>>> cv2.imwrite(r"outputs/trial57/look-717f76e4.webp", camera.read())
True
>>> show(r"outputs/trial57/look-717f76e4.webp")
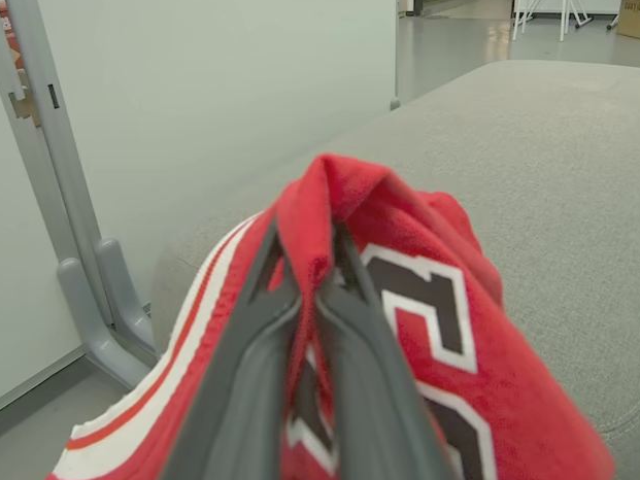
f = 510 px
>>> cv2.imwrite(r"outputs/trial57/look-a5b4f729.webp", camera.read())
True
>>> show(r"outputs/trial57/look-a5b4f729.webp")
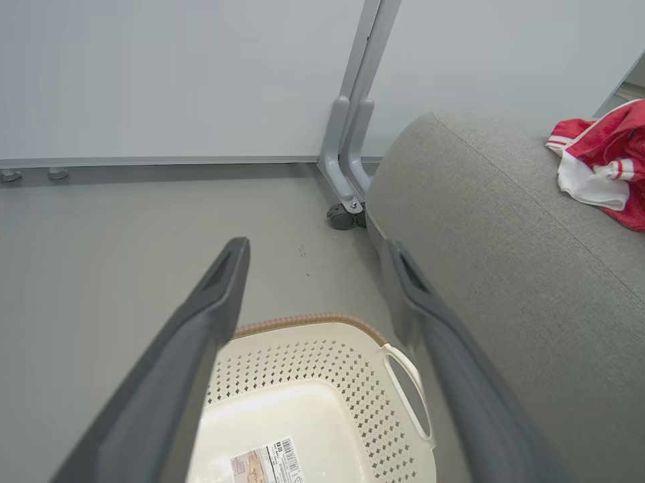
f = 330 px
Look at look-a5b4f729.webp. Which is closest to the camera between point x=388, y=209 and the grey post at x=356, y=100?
Point x=388, y=209.
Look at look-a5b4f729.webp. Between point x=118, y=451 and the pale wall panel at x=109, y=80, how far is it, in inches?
26.1 inches.
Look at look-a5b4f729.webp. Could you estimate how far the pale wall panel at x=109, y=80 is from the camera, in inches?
20.9 inches.
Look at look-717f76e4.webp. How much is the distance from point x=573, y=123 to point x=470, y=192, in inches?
12.0 inches.
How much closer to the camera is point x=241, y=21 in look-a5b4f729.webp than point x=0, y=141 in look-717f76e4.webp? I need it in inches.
3.7 inches.
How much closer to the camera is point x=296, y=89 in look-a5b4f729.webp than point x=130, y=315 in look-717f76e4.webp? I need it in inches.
7.3 inches.
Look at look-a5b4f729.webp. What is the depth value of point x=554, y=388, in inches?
14.2 inches.
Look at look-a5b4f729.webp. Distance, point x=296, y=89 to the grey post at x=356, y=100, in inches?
5.9 inches.
